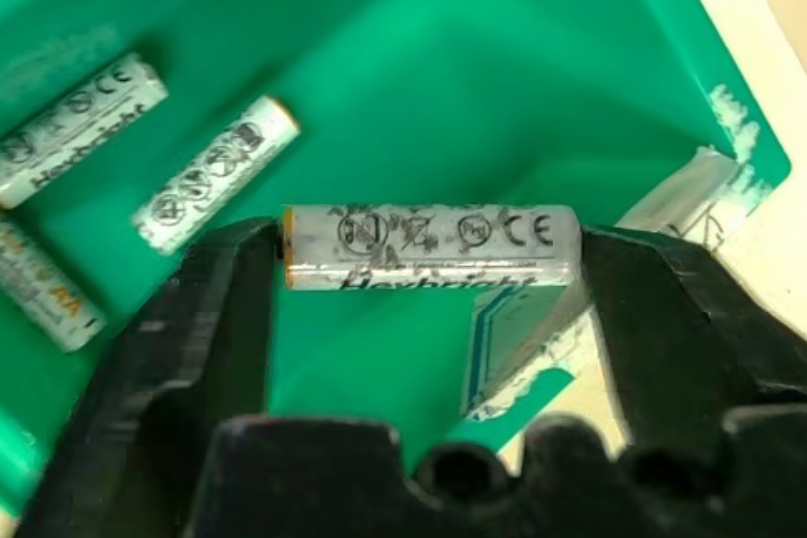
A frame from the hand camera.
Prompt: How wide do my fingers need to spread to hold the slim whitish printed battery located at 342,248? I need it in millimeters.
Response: ~13mm

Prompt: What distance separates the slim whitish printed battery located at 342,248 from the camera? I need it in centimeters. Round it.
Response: ~11cm

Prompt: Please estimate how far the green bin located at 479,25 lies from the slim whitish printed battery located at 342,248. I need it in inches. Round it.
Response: ~4in

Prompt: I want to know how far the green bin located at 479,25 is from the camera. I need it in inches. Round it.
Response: ~7in

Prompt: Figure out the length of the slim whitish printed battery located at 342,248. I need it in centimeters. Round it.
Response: ~5cm

